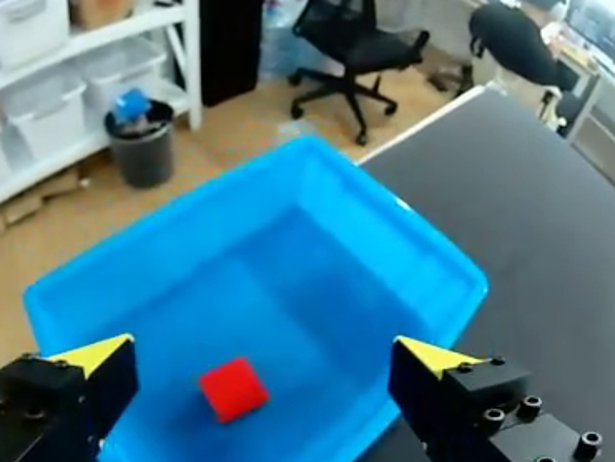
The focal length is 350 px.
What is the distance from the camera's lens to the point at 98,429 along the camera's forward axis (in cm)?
7.0

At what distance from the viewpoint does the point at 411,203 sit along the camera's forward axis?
340 millimetres

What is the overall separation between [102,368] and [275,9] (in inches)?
75.78

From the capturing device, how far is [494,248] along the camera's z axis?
1.065 feet

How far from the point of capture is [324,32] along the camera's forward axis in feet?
4.35

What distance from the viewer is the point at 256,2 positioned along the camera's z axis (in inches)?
50.62

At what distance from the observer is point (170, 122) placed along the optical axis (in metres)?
1.09

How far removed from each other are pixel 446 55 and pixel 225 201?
3.10 metres

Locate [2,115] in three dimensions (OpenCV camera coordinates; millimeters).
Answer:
(-1007, -380, 792)

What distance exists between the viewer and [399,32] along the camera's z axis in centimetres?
129.0

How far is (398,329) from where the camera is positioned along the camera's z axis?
0.25m

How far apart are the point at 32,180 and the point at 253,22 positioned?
1.14m

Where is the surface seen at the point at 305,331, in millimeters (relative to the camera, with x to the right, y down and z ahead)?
(-1, 70, 238)

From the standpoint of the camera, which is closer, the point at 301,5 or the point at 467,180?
the point at 467,180

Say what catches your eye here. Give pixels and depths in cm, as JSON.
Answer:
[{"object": "red cube", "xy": [236, 389], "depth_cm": 17.8}, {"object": "blue box", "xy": [414, 265], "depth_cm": 23.7}]

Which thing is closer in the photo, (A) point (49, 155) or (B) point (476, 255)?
(B) point (476, 255)

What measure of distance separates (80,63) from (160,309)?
1.29 metres

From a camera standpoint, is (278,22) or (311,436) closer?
(311,436)
